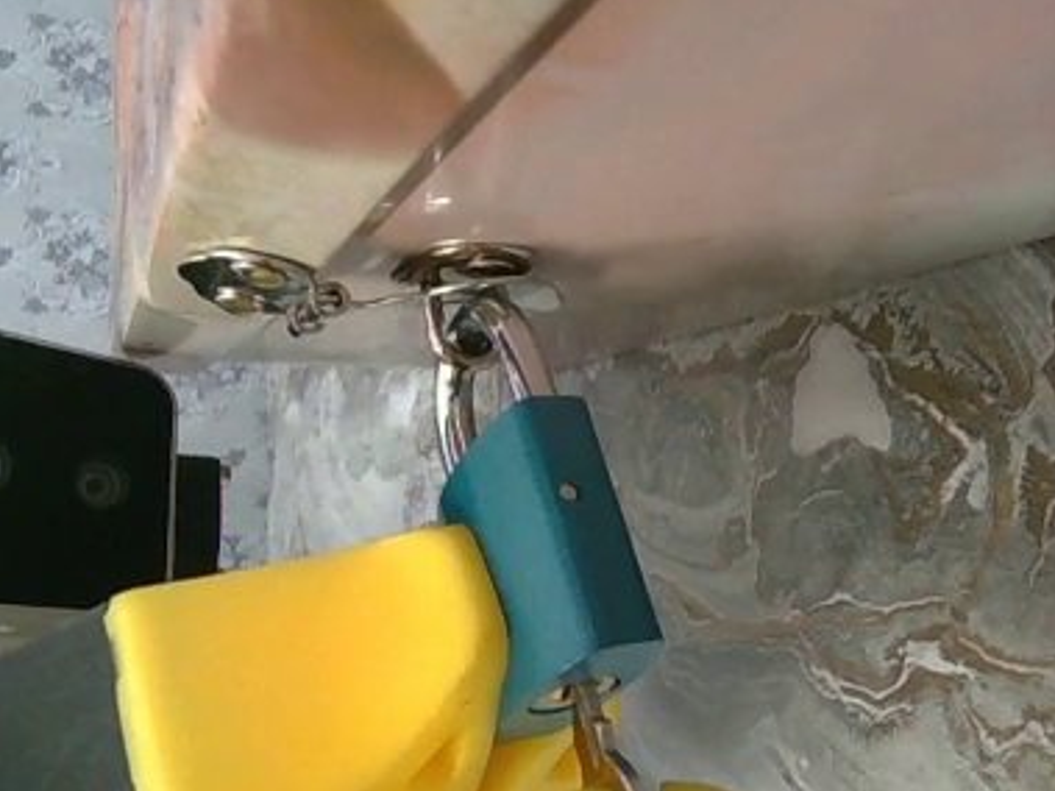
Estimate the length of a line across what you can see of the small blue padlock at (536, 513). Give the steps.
Real span ≈ 3.9 cm
Edge pixels: (480, 296), (580, 684)
Span in the image = sqrt((580 - 480)^2 + (684 - 296)^2) = 401 px
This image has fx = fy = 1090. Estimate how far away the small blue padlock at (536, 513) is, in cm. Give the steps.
Depth = focal length * real span / span in the image = 1090 * 3.9 / 401 = 10.6 cm
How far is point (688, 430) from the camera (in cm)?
18.3
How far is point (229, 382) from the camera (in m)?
0.67
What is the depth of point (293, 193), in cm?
8.4
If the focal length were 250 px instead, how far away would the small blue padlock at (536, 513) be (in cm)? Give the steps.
Depth = focal length * real span / span in the image = 250 * 3.9 / 401 = 2.4 cm
